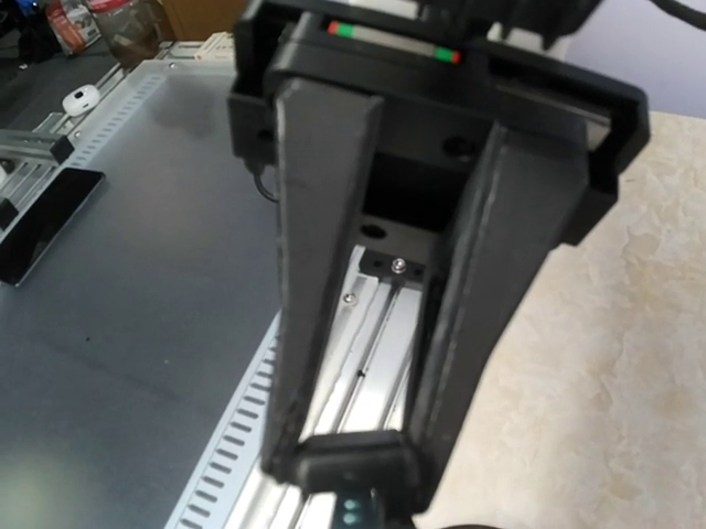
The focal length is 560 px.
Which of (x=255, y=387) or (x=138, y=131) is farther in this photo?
(x=138, y=131)

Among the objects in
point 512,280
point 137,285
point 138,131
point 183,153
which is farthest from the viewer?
point 138,131

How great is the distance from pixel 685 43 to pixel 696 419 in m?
0.38

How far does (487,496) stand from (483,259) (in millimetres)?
272

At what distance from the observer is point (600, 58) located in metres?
0.54

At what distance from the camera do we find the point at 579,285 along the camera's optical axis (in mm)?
409

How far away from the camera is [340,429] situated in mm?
374

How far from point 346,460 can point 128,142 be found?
24.75 inches

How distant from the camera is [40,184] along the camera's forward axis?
0.63m

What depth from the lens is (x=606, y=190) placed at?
131 millimetres

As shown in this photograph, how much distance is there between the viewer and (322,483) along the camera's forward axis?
101mm

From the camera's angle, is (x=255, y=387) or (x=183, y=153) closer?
(x=255, y=387)

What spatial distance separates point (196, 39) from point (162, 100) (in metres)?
0.94

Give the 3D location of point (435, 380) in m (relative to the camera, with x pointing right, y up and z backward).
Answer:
(0.016, -0.022, -0.104)

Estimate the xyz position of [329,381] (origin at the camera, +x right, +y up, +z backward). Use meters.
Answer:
(-0.013, -0.084, -0.398)

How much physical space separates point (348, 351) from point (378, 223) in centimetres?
27.5

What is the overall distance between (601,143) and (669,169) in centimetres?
41.0

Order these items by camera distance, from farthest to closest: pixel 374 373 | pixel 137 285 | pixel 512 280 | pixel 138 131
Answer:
pixel 138 131
pixel 137 285
pixel 374 373
pixel 512 280

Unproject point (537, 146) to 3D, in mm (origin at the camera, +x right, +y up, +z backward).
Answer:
(38, 24, -108)

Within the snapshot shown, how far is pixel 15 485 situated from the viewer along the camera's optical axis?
38.5 centimetres

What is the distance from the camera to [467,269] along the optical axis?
0.11 meters

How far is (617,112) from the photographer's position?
0.409 ft

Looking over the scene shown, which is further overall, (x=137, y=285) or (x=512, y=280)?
(x=137, y=285)
